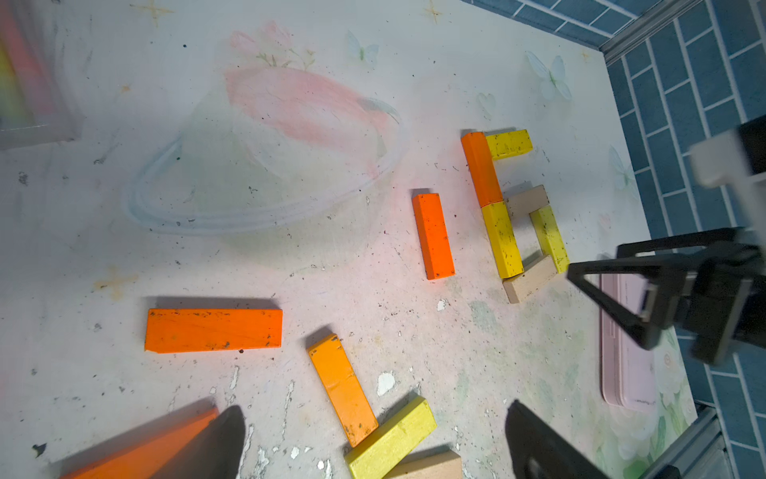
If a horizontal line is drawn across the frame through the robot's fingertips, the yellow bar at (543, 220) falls above it.
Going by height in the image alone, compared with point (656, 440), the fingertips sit higher.
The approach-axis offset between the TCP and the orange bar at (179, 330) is 3 inches.
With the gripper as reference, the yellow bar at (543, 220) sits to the right.
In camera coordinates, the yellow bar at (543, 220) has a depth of 15 inches.
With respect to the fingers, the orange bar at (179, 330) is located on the left.
